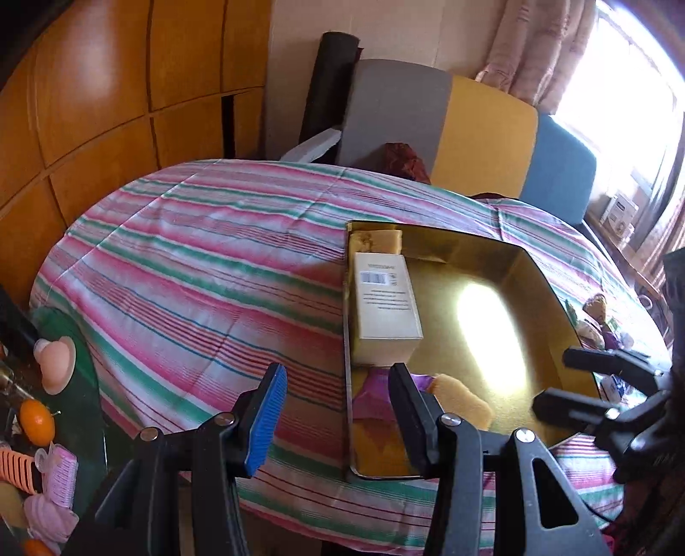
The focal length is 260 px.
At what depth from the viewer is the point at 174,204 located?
41.2 cm

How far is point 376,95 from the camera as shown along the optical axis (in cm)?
77.7

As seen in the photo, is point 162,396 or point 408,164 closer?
point 162,396

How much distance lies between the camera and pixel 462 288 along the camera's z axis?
321 mm

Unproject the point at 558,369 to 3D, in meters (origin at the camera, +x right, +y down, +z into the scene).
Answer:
(0.279, 0.089, 0.235)

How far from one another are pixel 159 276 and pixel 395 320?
29.3 cm

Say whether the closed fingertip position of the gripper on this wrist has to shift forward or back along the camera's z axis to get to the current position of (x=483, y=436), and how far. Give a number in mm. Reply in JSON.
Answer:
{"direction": "back", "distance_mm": 60}

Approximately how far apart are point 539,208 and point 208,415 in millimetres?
1227

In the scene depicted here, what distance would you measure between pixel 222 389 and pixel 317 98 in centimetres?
113.6

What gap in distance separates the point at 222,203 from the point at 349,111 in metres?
0.749

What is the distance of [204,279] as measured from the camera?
292 mm

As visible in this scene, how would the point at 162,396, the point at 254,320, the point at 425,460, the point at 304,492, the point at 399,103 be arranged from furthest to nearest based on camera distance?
the point at 399,103 > the point at 254,320 > the point at 162,396 > the point at 304,492 > the point at 425,460

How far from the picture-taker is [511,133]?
0.689 m

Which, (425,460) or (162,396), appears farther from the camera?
(162,396)

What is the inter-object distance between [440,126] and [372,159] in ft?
1.002

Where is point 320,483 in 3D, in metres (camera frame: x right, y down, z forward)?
(-0.012, 0.140, 0.164)

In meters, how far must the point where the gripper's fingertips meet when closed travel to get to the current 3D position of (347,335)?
0.067

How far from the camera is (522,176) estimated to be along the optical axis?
0.768 m

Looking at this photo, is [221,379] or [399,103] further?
[399,103]

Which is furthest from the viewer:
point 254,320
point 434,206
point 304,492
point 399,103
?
point 399,103

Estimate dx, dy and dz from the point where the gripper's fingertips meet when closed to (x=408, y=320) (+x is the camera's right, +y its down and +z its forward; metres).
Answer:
(0.058, -0.018, 0.078)

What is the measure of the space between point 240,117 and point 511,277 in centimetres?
118.0

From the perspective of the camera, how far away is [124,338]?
0.721 feet

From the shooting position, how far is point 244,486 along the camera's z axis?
0.508 ft

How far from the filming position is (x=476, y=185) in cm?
85.8

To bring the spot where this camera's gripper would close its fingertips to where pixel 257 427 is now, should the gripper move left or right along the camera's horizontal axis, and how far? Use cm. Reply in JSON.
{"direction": "left", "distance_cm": 2.5}

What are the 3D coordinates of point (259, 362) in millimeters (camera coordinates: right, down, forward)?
(-71, 58, 229)
